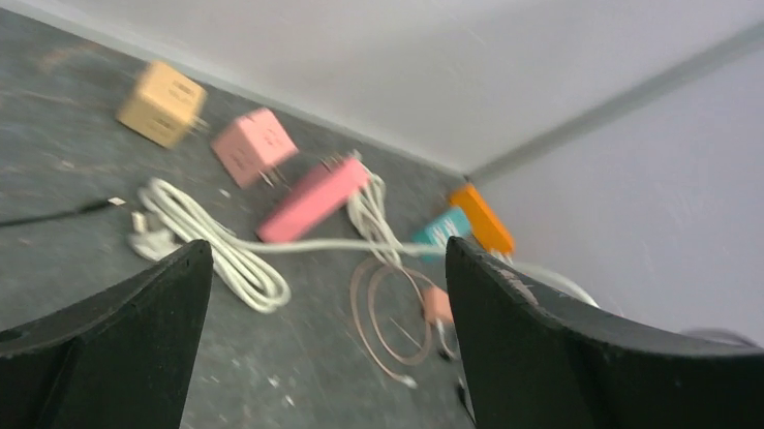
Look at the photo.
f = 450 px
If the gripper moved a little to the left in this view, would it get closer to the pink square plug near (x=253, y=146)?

Yes

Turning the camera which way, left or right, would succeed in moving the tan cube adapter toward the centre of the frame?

Left

